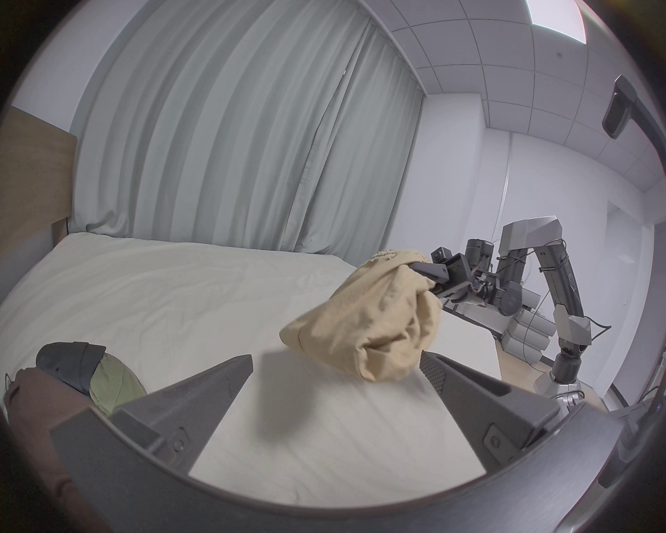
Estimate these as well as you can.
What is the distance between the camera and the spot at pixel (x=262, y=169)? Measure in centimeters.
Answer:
100.9
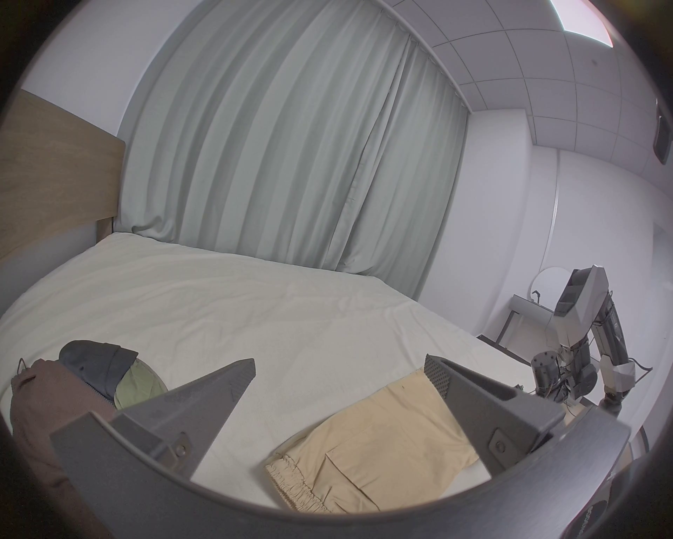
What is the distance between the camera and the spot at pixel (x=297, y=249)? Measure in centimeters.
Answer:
126.1
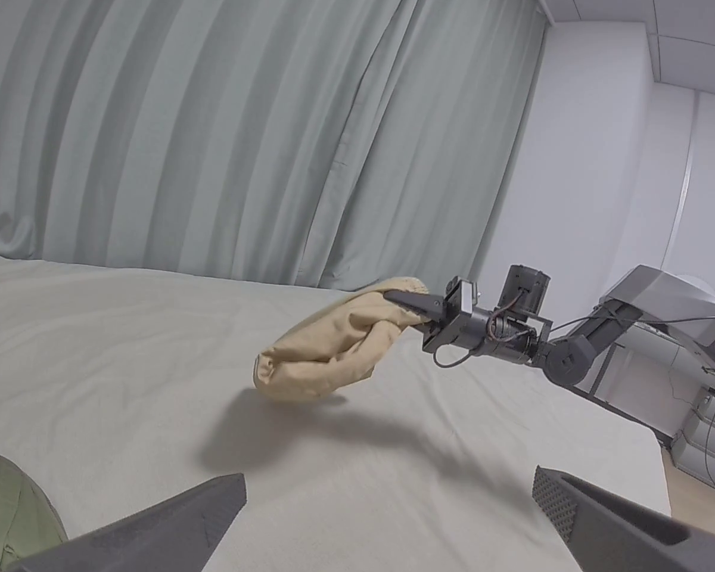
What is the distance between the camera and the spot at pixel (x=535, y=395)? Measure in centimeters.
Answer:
80.6
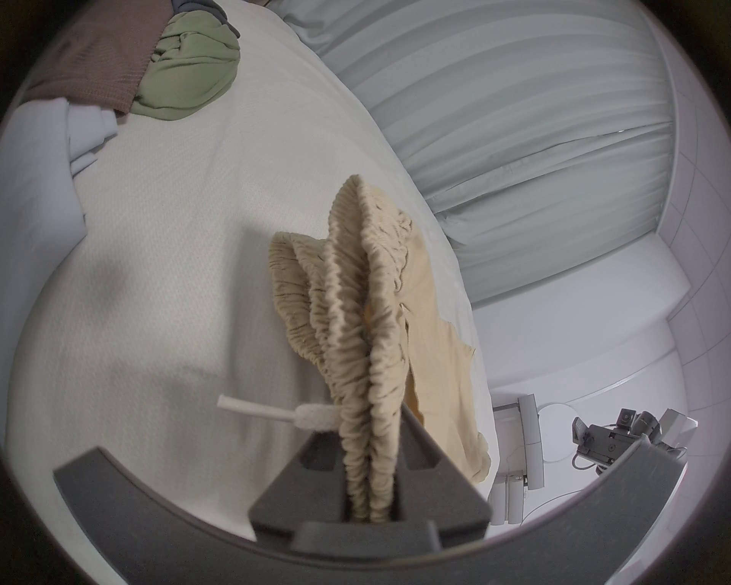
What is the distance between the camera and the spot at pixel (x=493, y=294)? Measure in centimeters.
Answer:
180.7
